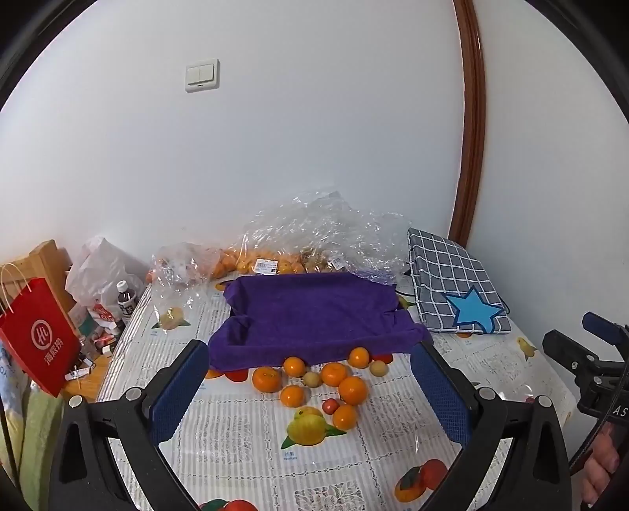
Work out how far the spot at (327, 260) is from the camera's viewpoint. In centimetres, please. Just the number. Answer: 58.8
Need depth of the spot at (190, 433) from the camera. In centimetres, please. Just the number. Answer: 24.8
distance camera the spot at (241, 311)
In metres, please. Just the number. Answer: 0.447
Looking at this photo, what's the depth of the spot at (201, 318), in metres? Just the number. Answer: 0.452
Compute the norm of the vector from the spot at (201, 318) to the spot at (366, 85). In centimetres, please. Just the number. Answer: 70.5
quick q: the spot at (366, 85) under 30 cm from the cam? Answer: Nope.
